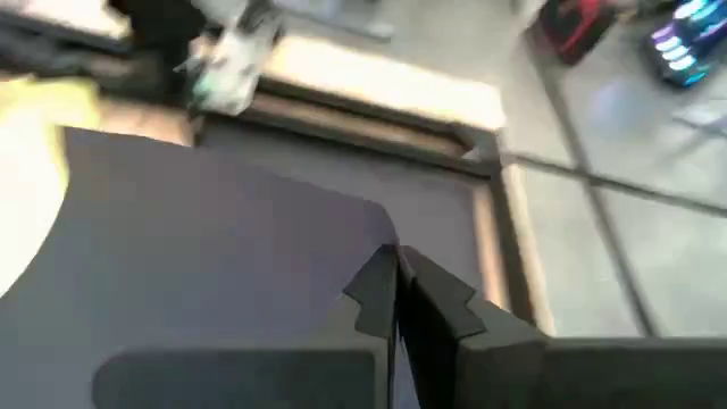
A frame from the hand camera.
The scene depth at point (393, 169) is 0.42 meters.
The camera sees point (567, 78) at a depth of 2.32 meters.
Taking depth into account, point (393, 169) and point (567, 78) are 2.41 meters apart.
The actual distance between point (693, 301) and point (666, 150) is close to 1.04 meters.
